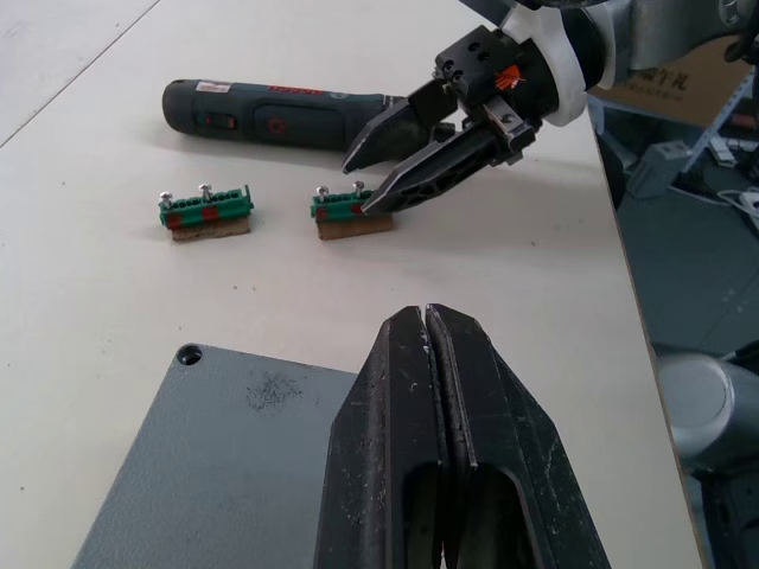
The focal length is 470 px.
Q: The length of the screwdriver near column 211, row 109 is what in centimeters? Return JSON.
A: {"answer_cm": 12.5}
Q: Width of the screwdriver near column 211, row 109 please. (in centimeters) Return JSON.
A: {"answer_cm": 3.3}
Q: Guess how far the screwdriver near column 211, row 109 is from the lens. (in centimeters) Return JSON.
A: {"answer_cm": 28.2}
